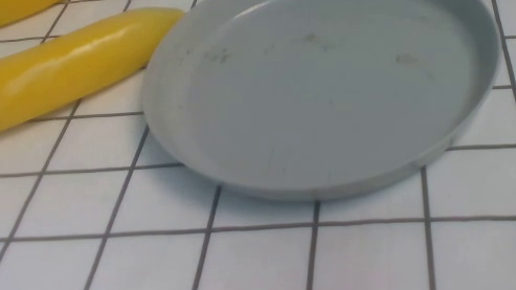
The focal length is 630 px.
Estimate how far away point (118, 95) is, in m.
0.374
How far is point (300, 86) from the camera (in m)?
0.352
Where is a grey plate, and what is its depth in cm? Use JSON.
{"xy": [327, 74], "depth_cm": 35.6}
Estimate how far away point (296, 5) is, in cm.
41.0
